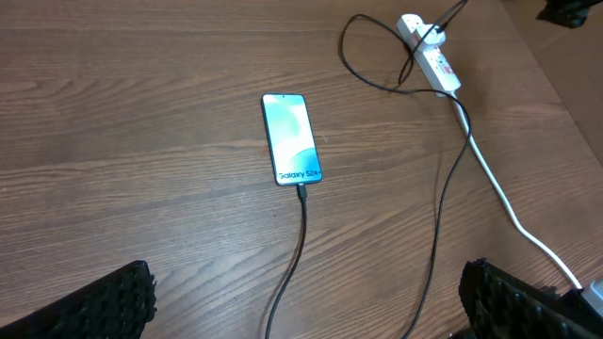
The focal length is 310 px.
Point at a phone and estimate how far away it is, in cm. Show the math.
Position in the image: (296, 163)
Edges: (268, 142), (312, 133)
Apparent span = √((312 - 268)² + (142 - 133)²) = 45 px
Physical span ≈ 7.5 cm
Depth = focal length × physical span / apparent span = 310 × 7.5 / 45 = 51.7 cm
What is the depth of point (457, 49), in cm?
75.2
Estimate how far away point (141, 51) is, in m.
0.47
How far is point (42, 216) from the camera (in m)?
0.35
